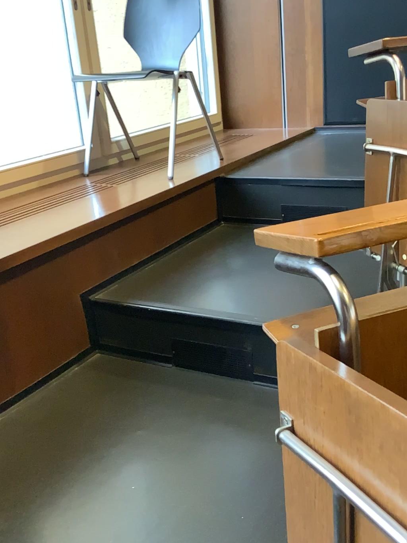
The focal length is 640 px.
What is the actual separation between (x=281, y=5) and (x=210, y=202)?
61.4 inches

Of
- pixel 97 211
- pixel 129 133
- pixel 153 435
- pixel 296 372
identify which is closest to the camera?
pixel 296 372

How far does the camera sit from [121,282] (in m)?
2.36

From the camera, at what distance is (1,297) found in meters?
1.93

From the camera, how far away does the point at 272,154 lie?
11.4 ft

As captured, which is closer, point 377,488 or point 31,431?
point 377,488

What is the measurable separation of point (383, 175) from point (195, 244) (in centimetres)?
128

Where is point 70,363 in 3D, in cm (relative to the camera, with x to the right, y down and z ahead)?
(-46, 32, 222)

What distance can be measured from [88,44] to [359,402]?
279 centimetres

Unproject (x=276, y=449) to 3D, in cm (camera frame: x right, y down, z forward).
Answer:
(18, 44, 158)

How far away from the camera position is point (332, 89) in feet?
12.6

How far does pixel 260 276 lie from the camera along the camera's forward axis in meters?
2.29

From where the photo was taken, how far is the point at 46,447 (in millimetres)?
1754

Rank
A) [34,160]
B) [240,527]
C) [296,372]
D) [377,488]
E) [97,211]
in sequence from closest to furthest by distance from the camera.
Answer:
[377,488] → [296,372] → [240,527] → [97,211] → [34,160]

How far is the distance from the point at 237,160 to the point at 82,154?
2.71ft

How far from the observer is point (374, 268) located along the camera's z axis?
1.99 metres

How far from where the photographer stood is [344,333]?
76 centimetres

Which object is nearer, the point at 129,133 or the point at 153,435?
the point at 153,435

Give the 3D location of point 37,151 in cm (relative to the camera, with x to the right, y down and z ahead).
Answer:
(-75, -54, 288)

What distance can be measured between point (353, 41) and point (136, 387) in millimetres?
2621

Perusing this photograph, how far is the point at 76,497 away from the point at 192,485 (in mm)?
281

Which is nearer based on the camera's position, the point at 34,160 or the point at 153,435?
the point at 153,435

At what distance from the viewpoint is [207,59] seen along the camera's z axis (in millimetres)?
4150
